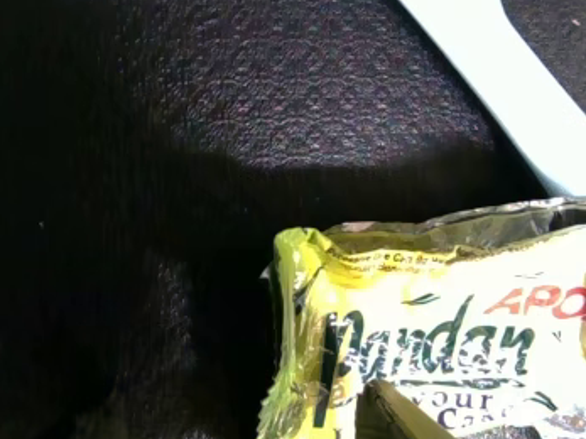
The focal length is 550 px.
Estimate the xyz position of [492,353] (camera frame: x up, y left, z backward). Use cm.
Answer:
(-2.5, -3.6, -10.5)

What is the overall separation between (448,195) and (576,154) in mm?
27

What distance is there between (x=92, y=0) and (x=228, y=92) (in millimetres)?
26

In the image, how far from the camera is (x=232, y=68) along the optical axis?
91mm

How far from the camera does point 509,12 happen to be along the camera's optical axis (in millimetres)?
106

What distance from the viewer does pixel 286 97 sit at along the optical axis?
0.095 metres

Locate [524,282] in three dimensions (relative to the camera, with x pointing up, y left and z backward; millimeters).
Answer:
(-11, -39, -97)

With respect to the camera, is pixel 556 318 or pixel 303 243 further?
pixel 556 318

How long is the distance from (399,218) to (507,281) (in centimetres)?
2.2

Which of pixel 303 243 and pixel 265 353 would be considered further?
pixel 265 353

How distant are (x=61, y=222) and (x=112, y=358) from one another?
1.01 inches

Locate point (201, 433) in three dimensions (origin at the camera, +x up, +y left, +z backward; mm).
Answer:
(-40, 17, -102)

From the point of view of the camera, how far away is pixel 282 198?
3.88 inches

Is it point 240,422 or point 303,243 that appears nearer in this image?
point 303,243

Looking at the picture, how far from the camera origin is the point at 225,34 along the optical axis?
9.0cm

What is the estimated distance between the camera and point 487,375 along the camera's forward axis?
0.349 feet

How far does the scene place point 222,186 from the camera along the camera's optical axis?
0.094m

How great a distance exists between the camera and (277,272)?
83 millimetres

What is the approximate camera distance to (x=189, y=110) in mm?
90

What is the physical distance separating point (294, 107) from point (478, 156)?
40 millimetres

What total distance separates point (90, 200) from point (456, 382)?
74 millimetres
